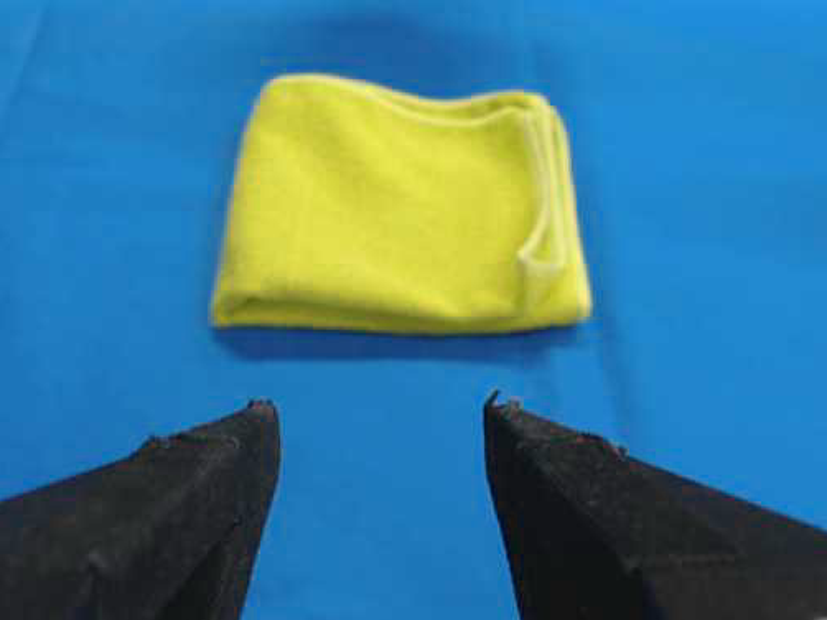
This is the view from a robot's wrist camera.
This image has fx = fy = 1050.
breadth of the towel: 0.145 m
the towel depth (from camera): 0.442 m
